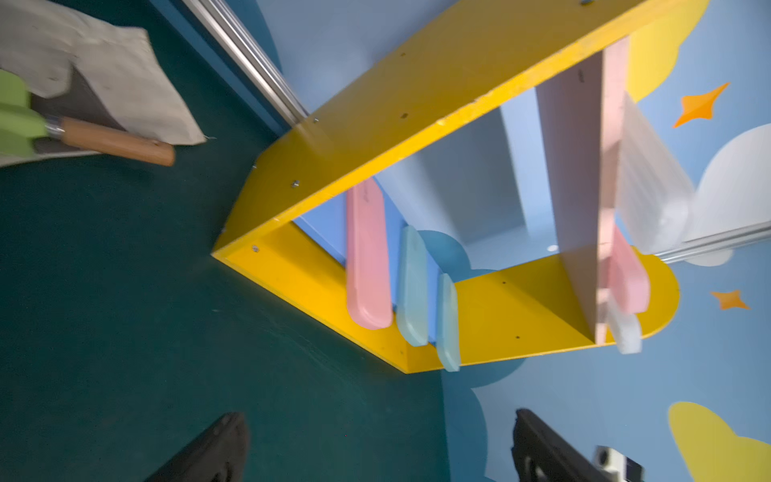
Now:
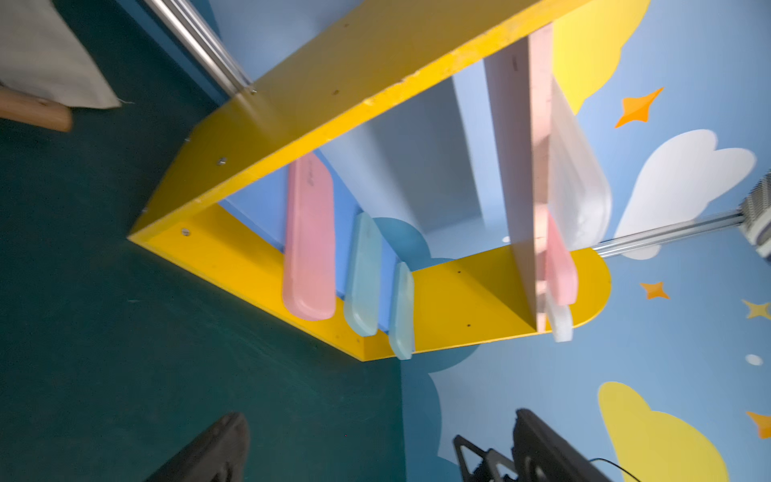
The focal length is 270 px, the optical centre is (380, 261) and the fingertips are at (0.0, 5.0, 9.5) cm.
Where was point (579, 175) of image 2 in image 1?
[658, 177]
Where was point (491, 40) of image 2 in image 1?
[565, 57]
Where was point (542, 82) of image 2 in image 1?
[615, 90]
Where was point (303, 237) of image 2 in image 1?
[363, 249]
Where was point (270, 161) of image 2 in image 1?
[345, 181]
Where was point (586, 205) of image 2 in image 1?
[669, 206]
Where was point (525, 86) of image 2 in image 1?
[596, 95]
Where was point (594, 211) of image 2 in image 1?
[678, 212]
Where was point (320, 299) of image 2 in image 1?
[379, 308]
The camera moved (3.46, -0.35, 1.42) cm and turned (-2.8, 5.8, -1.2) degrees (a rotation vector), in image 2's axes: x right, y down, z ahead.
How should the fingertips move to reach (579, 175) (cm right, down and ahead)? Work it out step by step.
Match in image 1: (658, 177)
Lens distortion: small
Corrected for the turn = (658, 177) rotated by (2.8, -5.8, 1.2) degrees = (612, 176)
Shift in x = 612 − 579 = 33 px
Pixels from centre = 612 − 380 = 232 px
Depth = (focal length × move right − pixels from centre × move ahead) / shift = (270 × 3.46 − 232 × 1.42) / 33 = (934.2 − 329.44) / 33 = 604.76 / 33 = 18.3 cm
Right of the camera ≈ 13.5 cm
Down from the camera ≈ -5.5 cm
Offset = (right, down, depth) − fingertips = (13.5, -5.5, 18.3) − (0.0, 5.0, 9.5) = (13.5, -10.5, 8.8) cm
Would the fingertips close on that exact spot? no
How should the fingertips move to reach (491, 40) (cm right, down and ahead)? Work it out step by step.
Match in image 1: (565, 57)
Lens distortion: small
Corrected for the turn = (565, 57) rotated by (2.8, -5.8, 1.2) degrees = (537, 53)
Shift in x = 537 − 491 = 46 px
Pixels from centre = 537 − 380 = 157 px
Depth = (focal length × move right − pixels from centre × move ahead) / shift = (270 × 3.46 − 157 × 1.42) / 46 = (934.2 − 222.94) / 46 = 711.26 / 46 = 15.5 cm
Right of the camera ≈ 6.4 cm
Down from the camera ≈ -11.9 cm
Offset = (right, down, depth) − fingertips = (6.4, -11.9, 15.5) − (0.0, 5.0, 9.5) = (6.4, -16.9, 6.0) cm
Would the fingertips close on that exact spot? no
